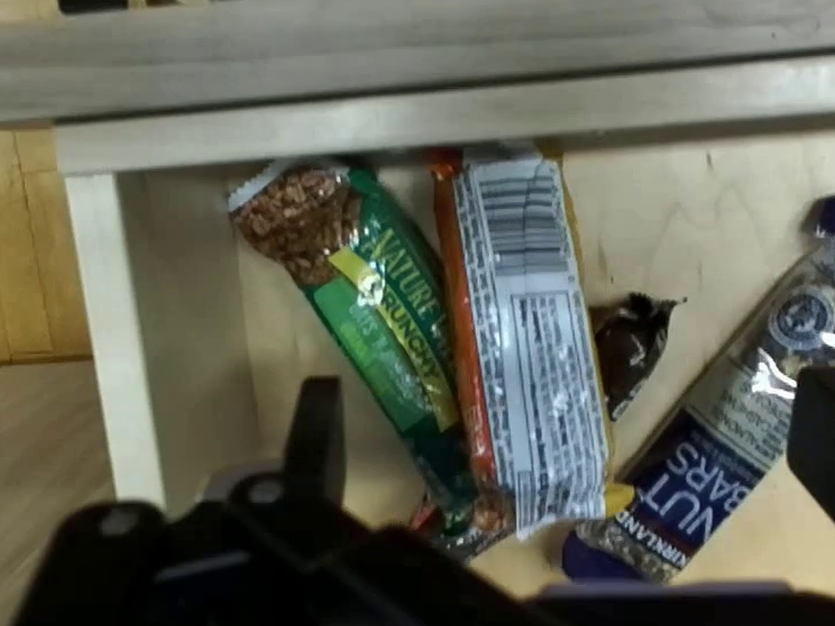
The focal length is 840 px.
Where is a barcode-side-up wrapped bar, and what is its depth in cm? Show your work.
Pixel: (535, 343)
Opposite edges: (495, 161), (550, 524)
Span in the image = sqrt((550 - 495)^2 + (524 - 161)^2) = 367 px
Real span: about 10.7 cm
Distance from the camera = focal length * real span / span in the image = 840 * 10.7 / 367 = 24.5 cm
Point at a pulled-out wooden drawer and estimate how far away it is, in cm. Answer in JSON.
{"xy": [120, 366], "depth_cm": 21.4}
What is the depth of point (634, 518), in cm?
28.6
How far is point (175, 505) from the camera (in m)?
0.23
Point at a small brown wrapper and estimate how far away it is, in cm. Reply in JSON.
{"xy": [626, 349], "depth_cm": 27.3}
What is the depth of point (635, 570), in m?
0.29
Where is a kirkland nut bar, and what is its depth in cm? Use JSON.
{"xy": [729, 422], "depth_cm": 28.2}
